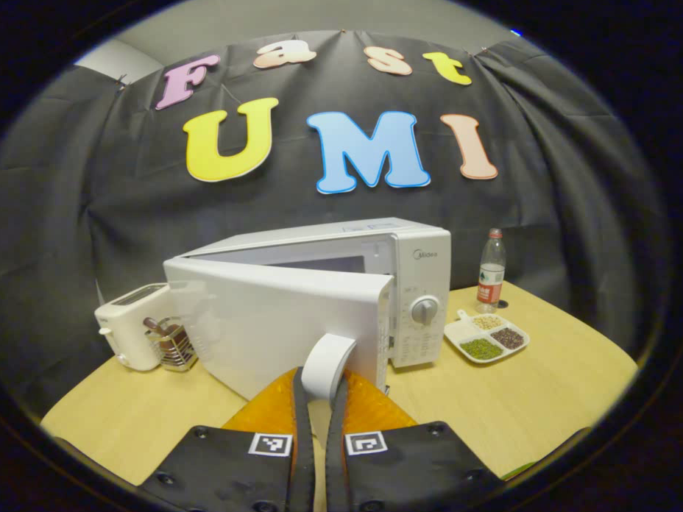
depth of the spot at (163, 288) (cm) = 48.3
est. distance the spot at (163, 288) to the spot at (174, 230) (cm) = 26.0
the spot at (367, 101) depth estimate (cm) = 65.1
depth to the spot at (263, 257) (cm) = 31.4
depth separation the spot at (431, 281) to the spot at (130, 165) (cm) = 23.5
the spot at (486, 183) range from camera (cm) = 72.0
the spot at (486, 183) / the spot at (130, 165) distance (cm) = 134.4
